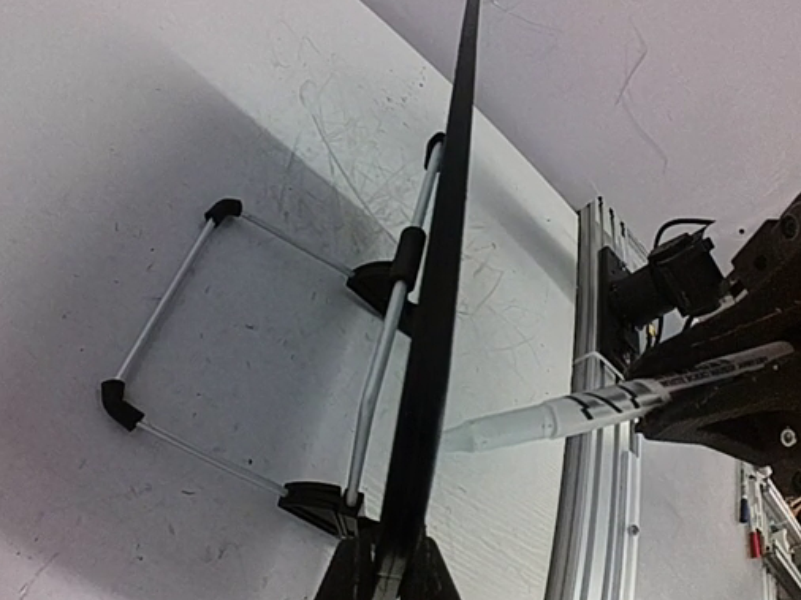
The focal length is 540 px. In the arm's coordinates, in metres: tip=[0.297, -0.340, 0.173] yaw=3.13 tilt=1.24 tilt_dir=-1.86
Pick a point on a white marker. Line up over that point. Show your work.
White marker: pixel (586, 410)
Going straight down, the gripper lands at: (160, 592)
Error right in the image ≈ 0.043 m
Error up in the image ≈ 0.034 m
Image right, in the arm's axes = (cos(yaw), sin(yaw)) = (cos(3.13), sin(3.13)) = (-1.000, 0.012)
Image up, in the arm's axes = (-sin(yaw), cos(yaw)) = (-0.012, -1.000)
Move = error right × image right + error up × image up = 0.043 × (-1.000, 0.012) + 0.034 × (-0.012, -1.000) = (-0.043, -0.033) m
Target = tip + move = (0.297, -0.340) + (-0.043, -0.033) = (0.254, -0.373) m
Distance to move = √((-0.043)² + (-0.033)²) = 0.054 m
Lined up to begin with (within 0.02 m)? 0.054 ≥ 0.02, so no
